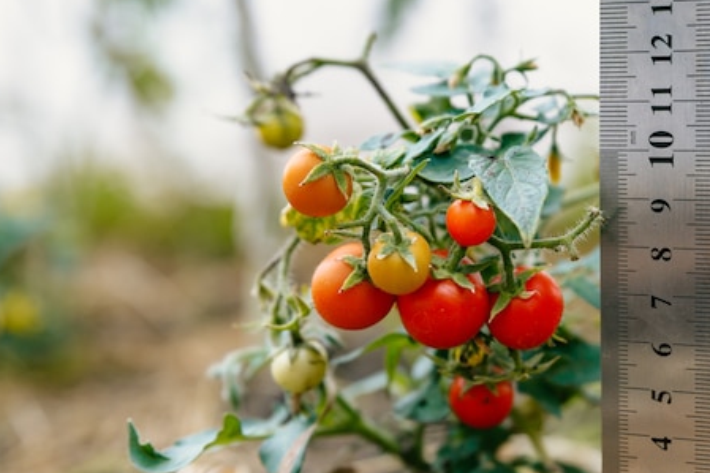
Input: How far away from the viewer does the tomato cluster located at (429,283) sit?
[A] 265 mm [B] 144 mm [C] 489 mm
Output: A
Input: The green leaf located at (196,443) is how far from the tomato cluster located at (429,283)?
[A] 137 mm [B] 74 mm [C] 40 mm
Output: B
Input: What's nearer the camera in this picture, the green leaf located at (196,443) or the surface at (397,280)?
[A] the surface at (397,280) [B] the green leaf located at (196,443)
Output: A
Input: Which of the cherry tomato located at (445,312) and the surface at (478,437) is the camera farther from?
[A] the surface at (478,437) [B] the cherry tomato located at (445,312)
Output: A
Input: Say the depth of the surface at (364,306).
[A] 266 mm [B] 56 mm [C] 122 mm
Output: A
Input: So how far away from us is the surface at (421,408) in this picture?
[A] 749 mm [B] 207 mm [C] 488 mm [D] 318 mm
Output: D
